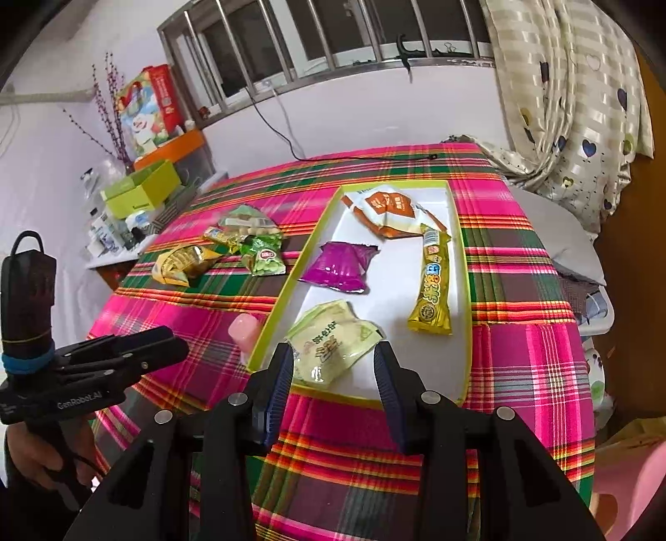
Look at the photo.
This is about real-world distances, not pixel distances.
Please estimate how far pixel (329, 487) lies from pixel (208, 467). No need to be exact. Write numbers in words.
=> Twelve centimetres
Measure pixel (372, 83) to pixel (154, 385), straight line. No need to be exact. Write numbers in words.
=> Eighty-one centimetres
So how far is pixel (286, 135) from pixel (335, 223)? No need to be exact. Write numbers in words.
=> Sixty centimetres
